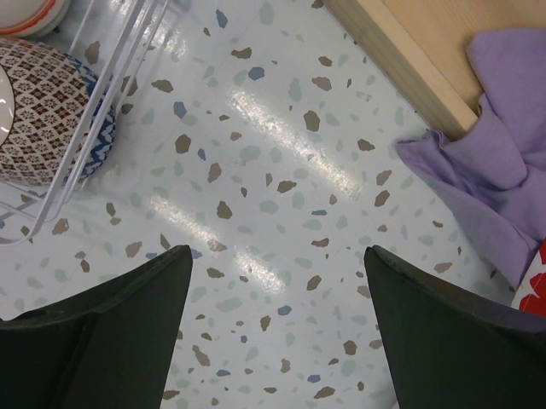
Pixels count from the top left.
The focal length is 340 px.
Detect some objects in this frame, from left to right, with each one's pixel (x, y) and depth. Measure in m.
1. patterned bowl: [45, 91]; 0.236 m
2. white wire dish rack: [142, 19]; 0.296 m
3. wooden tray: [421, 45]; 0.327 m
4. purple cloth: [492, 179]; 0.321 m

